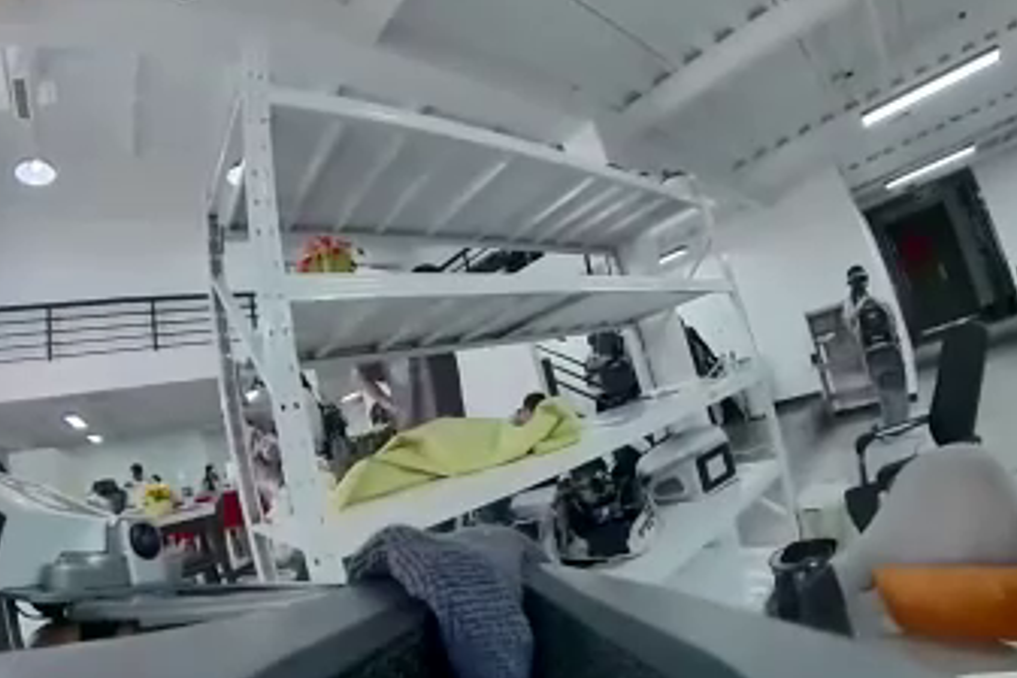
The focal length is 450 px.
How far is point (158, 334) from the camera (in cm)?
570.1
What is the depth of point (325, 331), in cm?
107.5
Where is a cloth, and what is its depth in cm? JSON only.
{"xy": [455, 446], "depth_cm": 105.1}
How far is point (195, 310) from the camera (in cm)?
610.3
